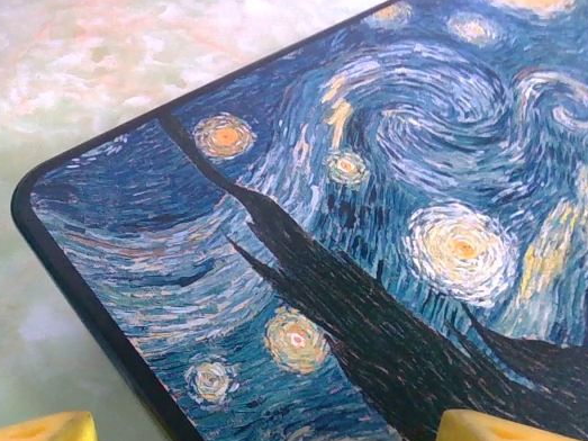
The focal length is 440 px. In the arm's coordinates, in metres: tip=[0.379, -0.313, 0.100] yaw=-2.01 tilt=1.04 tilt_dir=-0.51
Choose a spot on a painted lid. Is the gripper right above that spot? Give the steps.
Painted lid: at (373, 245)
Where the gripper would land: (265, 405)
Gap right in the picture: about 0.029 m
Gap up in the picture: about 0.042 m
Picture right, in the arm's axes = (cos(yaw), sin(yaw)) = (cos(-2.01), sin(-2.01)) = (-0.425, -0.905)
Picture up, in the arm's axes = (-sin(yaw), cos(yaw)) = (0.905, -0.425)
Move = gap right * picture right + gap up * picture up = 0.029 * (-0.425, -0.905) + 0.042 * (0.905, -0.425) = (0.026, -0.044) m
Target = tip + move = (0.379, -0.313) + (0.026, -0.044) = (0.405, -0.357) m
Distance to move = sqrt(0.026^2 + (-0.044)^2) = 0.051 m
Lined up (within 0.02 m)? 0.051 >= 0.02, so no
